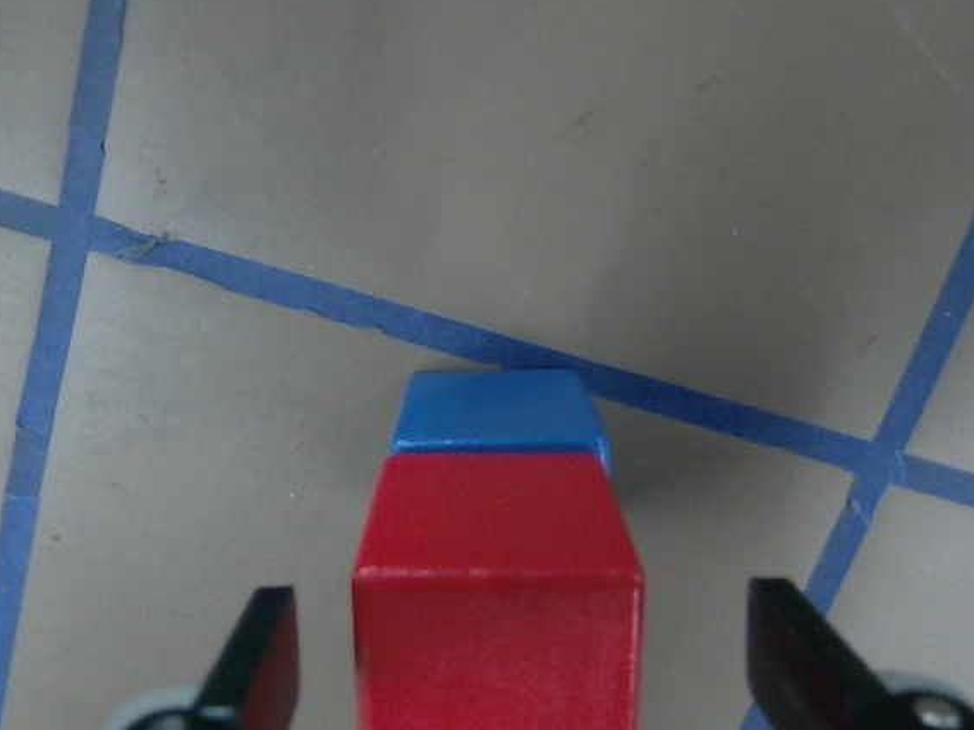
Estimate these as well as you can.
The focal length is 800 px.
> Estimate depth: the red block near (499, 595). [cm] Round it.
approximately 13 cm
